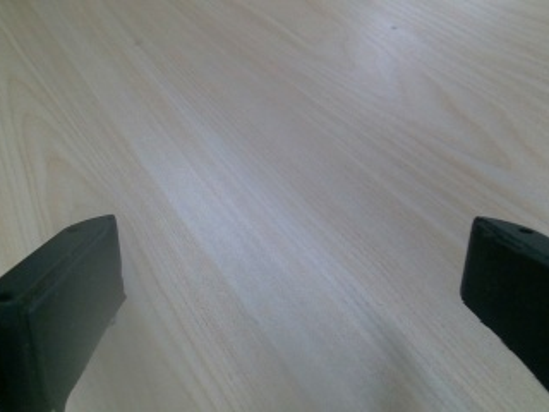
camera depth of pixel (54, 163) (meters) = 0.185
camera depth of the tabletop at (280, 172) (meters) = 0.174
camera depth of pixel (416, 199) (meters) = 0.163
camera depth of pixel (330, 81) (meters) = 0.206
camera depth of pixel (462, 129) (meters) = 0.182
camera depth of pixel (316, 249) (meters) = 0.152
